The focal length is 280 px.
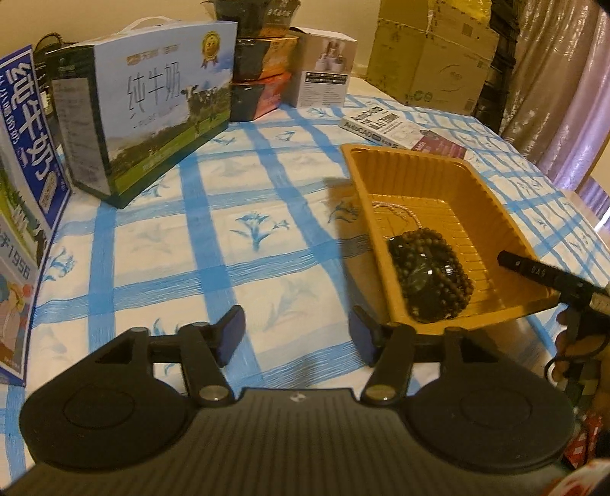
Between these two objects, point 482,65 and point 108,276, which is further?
point 482,65

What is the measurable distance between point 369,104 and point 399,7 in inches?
16.61

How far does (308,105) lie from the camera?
0.60 m

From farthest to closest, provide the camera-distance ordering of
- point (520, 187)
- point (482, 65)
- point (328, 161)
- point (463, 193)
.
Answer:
point (482, 65) > point (520, 187) > point (328, 161) > point (463, 193)

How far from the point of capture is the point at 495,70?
1195 mm

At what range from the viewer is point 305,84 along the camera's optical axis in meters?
0.56

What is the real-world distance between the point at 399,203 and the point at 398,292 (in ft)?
0.69

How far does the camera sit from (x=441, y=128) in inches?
27.16

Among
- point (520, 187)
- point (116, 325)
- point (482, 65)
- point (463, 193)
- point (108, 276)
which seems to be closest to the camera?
point (116, 325)

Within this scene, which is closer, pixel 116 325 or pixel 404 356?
pixel 404 356

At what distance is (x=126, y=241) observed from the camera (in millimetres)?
268

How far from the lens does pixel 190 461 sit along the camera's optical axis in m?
0.04

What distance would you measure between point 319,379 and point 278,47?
532 mm

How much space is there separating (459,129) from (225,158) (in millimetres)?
739

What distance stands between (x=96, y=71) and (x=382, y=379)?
12.14 inches

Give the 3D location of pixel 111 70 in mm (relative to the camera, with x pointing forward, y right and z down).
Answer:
(196, -182, -168)

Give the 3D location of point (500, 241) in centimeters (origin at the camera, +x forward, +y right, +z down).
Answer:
(29.4, 25.7, -0.1)

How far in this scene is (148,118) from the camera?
28.3 cm

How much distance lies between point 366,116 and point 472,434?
24.49 inches

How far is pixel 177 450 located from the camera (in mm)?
40

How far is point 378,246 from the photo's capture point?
24.1 centimetres

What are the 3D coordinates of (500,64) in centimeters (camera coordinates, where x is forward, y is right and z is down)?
(117.6, 127.8, -111.6)

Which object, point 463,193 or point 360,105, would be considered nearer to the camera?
point 463,193
